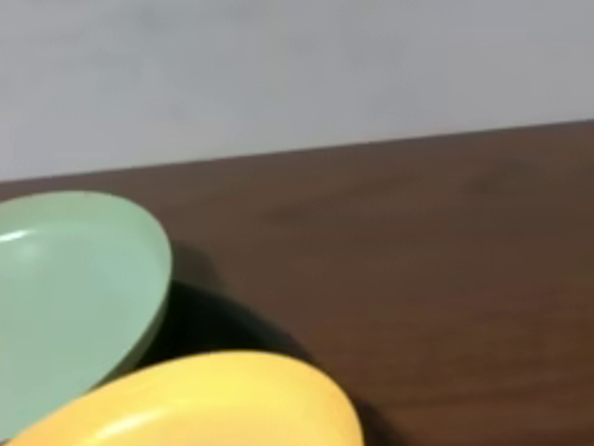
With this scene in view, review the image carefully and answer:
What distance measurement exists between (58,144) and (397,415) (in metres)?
0.419

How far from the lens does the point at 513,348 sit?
37.2 centimetres

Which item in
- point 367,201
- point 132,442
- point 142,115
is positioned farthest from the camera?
point 142,115

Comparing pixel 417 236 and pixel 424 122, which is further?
pixel 424 122

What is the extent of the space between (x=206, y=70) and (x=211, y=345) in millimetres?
275

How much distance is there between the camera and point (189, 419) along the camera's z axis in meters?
0.350

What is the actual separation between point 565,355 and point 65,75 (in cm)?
44.3

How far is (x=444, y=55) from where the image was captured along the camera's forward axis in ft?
1.903

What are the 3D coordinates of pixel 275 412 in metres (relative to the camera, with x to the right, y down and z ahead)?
(-0.007, 0.077, 0.331)

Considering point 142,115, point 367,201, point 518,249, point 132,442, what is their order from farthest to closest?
point 142,115 → point 367,201 → point 518,249 → point 132,442

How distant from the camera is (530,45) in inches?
22.24

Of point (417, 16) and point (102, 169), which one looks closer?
point (417, 16)

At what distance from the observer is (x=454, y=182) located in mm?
536

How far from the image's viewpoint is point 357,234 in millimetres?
502

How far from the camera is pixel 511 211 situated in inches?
19.16

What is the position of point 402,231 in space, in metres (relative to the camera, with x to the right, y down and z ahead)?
(0.066, 0.005, 0.493)

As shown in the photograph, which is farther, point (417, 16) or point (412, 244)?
point (417, 16)

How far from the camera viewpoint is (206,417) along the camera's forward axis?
34.8 cm

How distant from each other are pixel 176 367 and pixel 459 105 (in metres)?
0.329

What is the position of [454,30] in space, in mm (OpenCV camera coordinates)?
(114, -138, 569)

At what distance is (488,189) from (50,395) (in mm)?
285

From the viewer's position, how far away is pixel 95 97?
2.122 ft

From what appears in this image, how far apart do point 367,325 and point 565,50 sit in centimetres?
27.8
